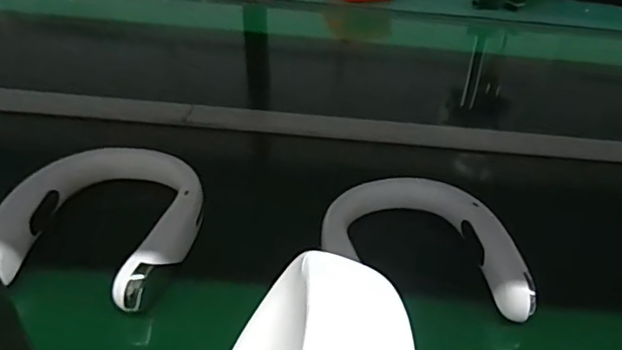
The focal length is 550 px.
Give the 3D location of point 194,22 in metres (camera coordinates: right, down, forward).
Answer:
(-0.230, -0.311, 1.148)

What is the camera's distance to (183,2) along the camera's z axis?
3.646 feet

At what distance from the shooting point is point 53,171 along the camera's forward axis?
615 millimetres

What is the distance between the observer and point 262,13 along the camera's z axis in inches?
45.03

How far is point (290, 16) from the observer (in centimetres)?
116.0

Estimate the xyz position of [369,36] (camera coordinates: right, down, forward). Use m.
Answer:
(0.139, -0.320, 1.262)

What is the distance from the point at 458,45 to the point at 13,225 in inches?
37.77

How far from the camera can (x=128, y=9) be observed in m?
1.130

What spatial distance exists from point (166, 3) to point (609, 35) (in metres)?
0.990

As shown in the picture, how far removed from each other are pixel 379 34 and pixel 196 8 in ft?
1.330

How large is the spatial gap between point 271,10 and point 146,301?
0.767 metres

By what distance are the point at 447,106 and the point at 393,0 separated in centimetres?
31.9

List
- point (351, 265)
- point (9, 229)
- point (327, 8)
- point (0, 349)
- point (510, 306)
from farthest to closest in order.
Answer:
point (327, 8), point (9, 229), point (510, 306), point (0, 349), point (351, 265)

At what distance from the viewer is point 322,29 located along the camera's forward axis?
1197mm

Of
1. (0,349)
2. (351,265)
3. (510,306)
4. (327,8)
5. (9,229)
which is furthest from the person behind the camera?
(327,8)

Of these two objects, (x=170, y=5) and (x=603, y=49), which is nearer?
(x=170, y=5)

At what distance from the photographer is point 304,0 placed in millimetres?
1142

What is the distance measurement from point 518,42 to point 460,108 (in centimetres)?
22.0

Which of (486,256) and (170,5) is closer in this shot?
(486,256)

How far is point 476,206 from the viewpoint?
1.913 ft

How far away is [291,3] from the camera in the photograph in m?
1.135

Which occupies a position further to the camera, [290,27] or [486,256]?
[290,27]

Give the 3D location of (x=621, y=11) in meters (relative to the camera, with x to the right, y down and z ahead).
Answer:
(0.714, -0.375, 1.185)
